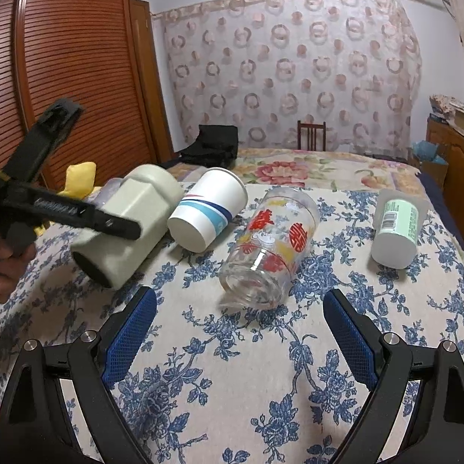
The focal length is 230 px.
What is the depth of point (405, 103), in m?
1.33
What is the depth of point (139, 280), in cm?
22.5
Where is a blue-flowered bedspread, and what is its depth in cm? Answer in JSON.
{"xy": [220, 383], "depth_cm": 13.3}
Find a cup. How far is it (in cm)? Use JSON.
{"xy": [218, 196], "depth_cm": 24.7}
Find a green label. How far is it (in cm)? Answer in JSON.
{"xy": [400, 217], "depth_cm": 18.3}
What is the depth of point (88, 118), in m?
0.80
